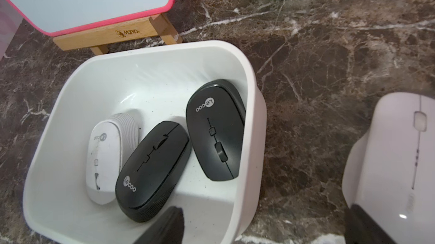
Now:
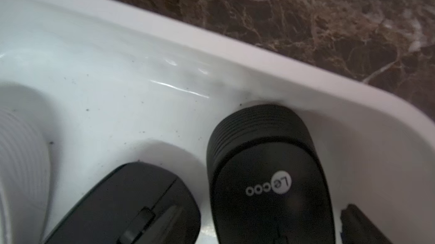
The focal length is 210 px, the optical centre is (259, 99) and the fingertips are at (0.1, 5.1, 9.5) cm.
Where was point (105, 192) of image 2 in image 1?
[151, 132]
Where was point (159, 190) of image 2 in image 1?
[170, 128]
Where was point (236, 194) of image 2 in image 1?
[193, 112]
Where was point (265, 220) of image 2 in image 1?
[204, 121]
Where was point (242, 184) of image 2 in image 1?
[195, 107]
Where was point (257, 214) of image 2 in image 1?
[201, 119]
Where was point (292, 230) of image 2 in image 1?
[217, 123]
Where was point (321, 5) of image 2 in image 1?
[243, 34]
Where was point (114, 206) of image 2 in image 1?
[154, 135]
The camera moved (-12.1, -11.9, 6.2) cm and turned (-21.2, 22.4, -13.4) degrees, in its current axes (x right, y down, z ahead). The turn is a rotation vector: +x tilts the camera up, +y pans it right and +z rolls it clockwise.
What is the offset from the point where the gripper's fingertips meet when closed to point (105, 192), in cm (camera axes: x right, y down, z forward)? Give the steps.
In image 1: (151, 132)
Lens distortion: small
Corrected for the turn = (151, 132) rotated by (21.2, -22.4, 13.4) degrees = (7, 0)
Parallax in y = 0 − 192 = -192 px
Pixels from centre = 0 − 99 = -99 px
Depth = (focal length × move down − pixels from centre × move ahead) / parallax = (210 × (-11.9) − (-99) × 6.2) / (-192) = (-2499 − (-613.8)) / (-192) = -1885.2 / (-192) = 9.8 cm
Right of the camera ≈ -7.3 cm
Down from the camera ≈ 4.1 cm
From the fingertips = (right, down, depth) − fingertips = (-7.3, 4.1, 9.8) − (0.1, 5.1, 9.5) = (-7.4, -1.0, 0.3) cm
Between the fingers? no
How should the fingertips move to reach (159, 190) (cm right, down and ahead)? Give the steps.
In image 1: (170, 128)
Lens distortion: small
Corrected for the turn = (170, 128) rotated by (21.2, -22.4, 13.4) degrees = (43, 3)
Parallax in y = 3 − 190 = -187 px
Pixels from centre = 3 − 99 = -96 px
Depth = (focal length × move down − pixels from centre × move ahead) / parallax = (210 × (-11.9) − (-96) × 6.2) / (-187) = (-2499 − (-595.2)) / (-187) = -1903.8 / (-187) = 10.2 cm
Right of the camera ≈ -4.9 cm
Down from the camera ≈ 4.1 cm
From the fingertips = (right, down, depth) − fingertips = (-4.9, 4.1, 10.2) − (0.1, 5.1, 9.5) = (-5.0, -1.0, 0.7) cm
Between the fingers? maybe
